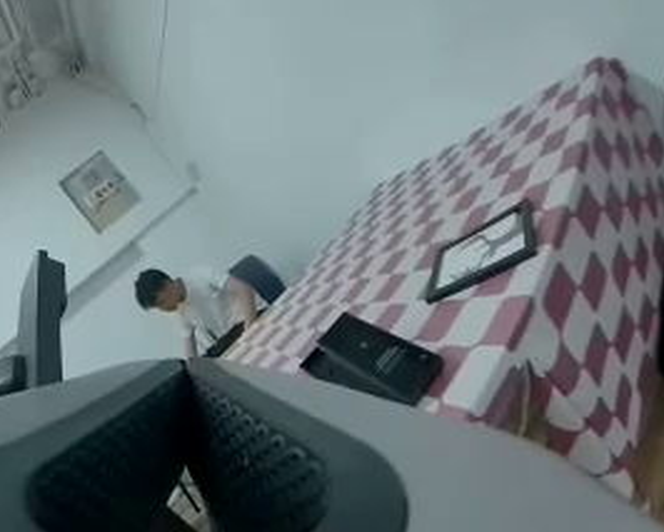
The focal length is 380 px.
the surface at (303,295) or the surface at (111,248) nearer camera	the surface at (303,295)
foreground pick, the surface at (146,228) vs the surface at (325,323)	the surface at (325,323)
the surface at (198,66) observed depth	1.7 m
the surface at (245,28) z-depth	1.3 m
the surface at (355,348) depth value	0.6 m
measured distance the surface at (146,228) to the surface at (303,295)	2.0 m
